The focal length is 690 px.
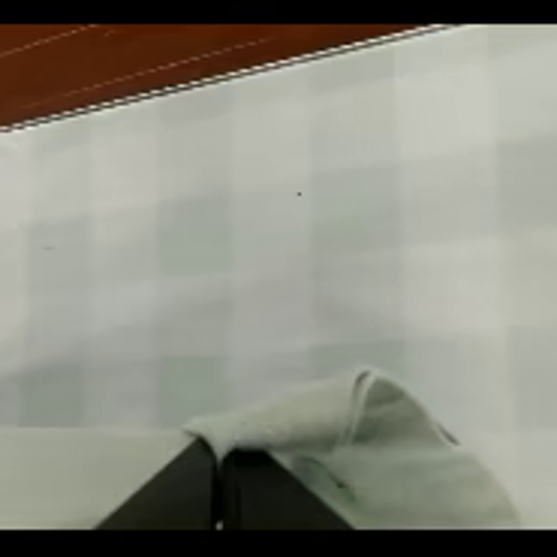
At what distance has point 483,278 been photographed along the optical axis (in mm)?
300

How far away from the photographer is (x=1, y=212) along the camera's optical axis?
0.387 meters

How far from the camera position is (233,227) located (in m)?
0.340

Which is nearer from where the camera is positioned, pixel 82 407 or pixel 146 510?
pixel 146 510

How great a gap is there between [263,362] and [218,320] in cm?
3.1

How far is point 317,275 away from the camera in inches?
12.67

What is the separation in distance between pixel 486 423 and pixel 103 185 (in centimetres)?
22.5

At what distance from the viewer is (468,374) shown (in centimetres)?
29.3

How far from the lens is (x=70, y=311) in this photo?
1.179 feet

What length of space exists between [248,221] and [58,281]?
112mm

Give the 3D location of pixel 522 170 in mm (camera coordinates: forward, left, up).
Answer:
(305, -102, 45)

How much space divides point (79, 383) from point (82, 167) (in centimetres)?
12.0

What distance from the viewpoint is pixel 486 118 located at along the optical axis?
1.032 ft

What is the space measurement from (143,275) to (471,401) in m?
0.169

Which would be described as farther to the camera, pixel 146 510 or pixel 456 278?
pixel 456 278

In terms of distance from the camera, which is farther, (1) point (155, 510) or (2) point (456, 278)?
(2) point (456, 278)

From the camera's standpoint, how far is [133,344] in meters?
0.343

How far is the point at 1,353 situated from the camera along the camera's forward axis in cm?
36.7

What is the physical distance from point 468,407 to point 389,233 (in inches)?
3.26

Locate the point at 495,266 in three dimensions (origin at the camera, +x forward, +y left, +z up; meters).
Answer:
(0.299, -0.090, 0.005)

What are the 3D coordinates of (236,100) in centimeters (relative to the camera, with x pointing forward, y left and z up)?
(35.5, 2.2, 9.0)
